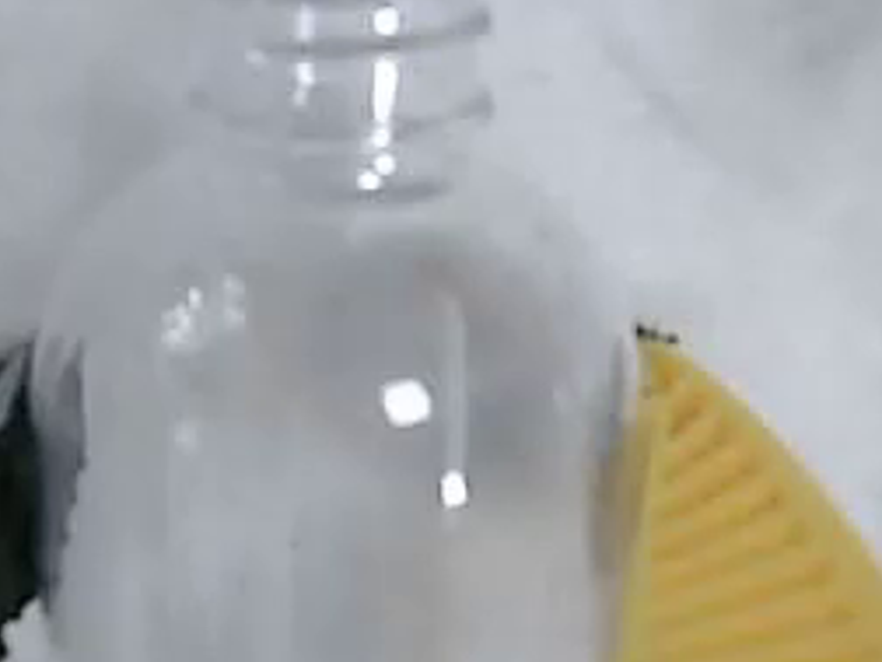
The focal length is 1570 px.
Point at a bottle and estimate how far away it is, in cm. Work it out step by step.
Pixel: (334, 376)
Edge pixels: (43, 448), (607, 448)
Apparent size = 607 − 43 = 564 px
Physical size ≈ 5.0 cm
Distance from the camera = focal length × physical size ÷ apparent size = 1570 × 5.0 ÷ 564 = 13.9 cm
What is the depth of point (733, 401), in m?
0.128
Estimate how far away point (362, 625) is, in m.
0.139
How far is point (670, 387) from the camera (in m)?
0.133
